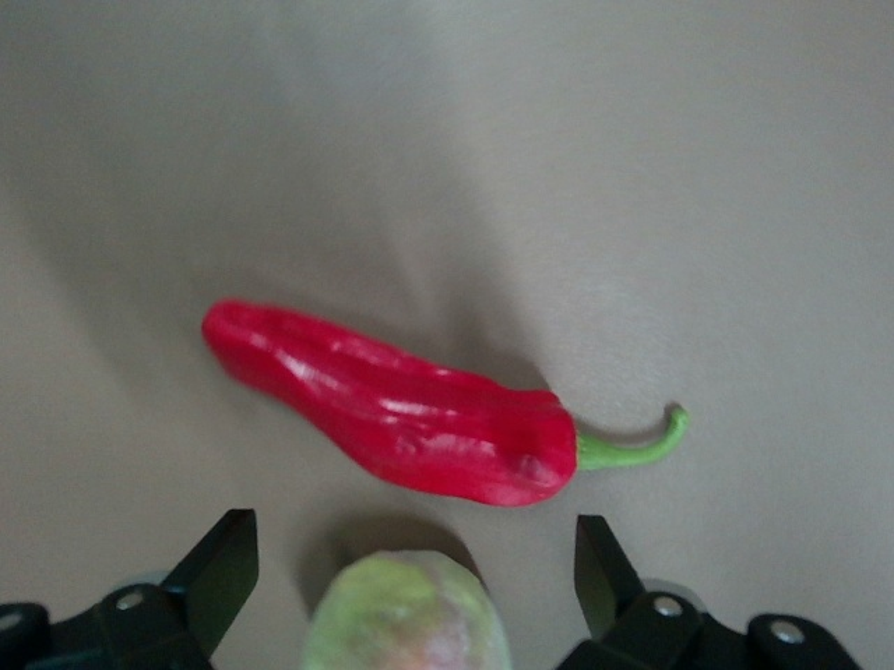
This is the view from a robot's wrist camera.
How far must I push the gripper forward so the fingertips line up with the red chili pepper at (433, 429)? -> 1.4 cm
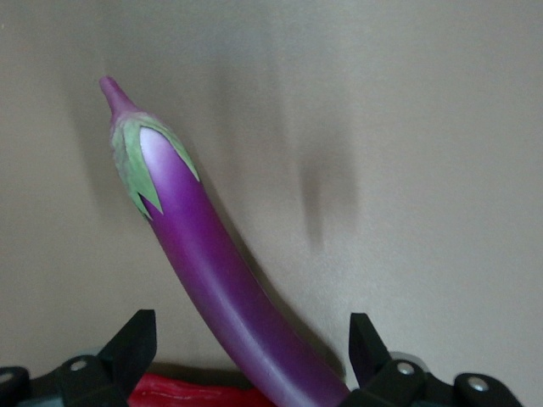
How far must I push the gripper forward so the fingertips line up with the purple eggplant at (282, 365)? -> 0.6 cm
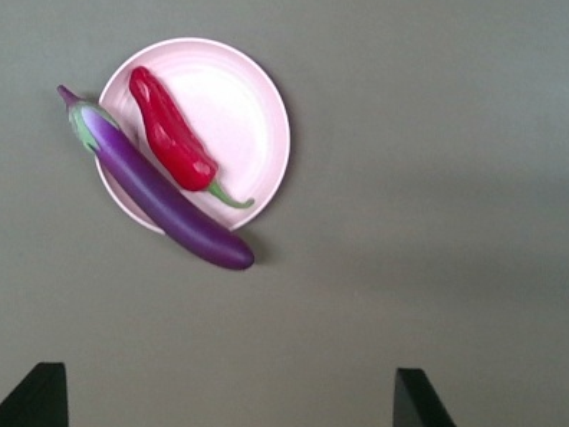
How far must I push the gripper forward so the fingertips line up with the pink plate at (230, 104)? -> 41.4 cm
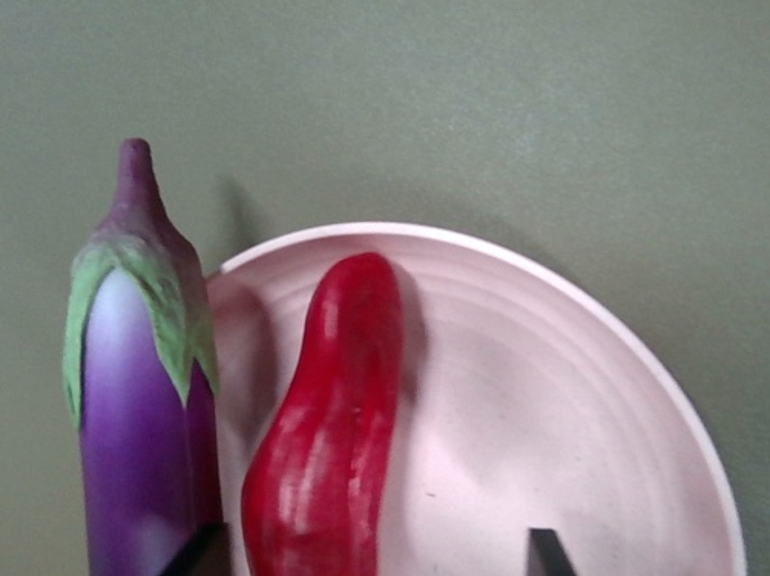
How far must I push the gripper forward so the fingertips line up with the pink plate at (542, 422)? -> 1.7 cm
